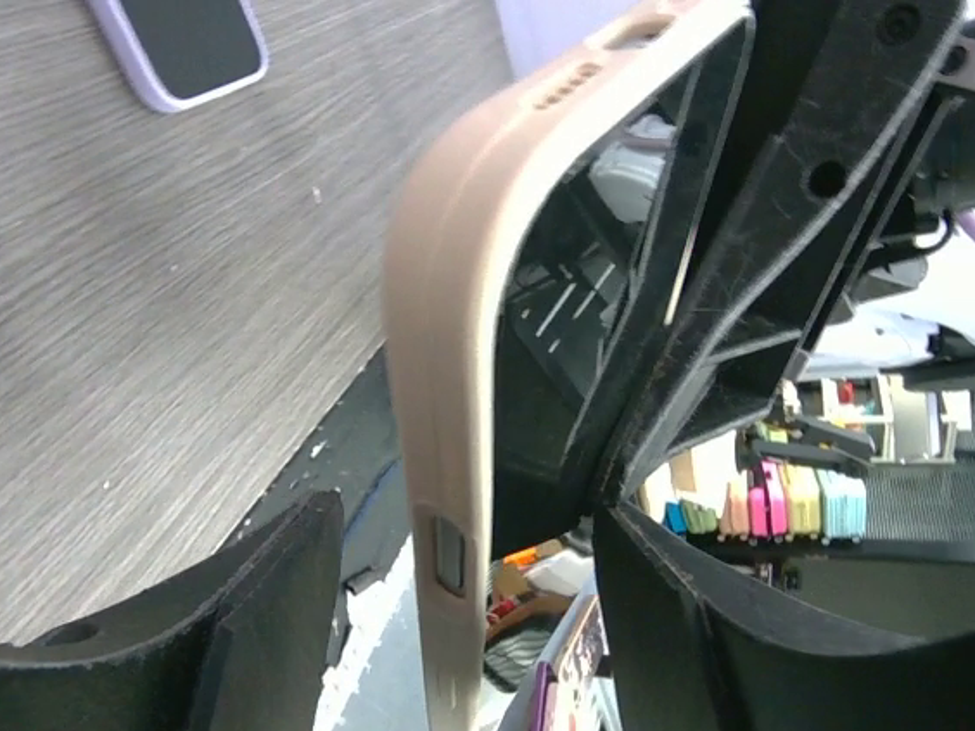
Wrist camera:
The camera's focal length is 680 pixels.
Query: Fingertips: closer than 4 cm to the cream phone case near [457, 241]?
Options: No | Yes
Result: No
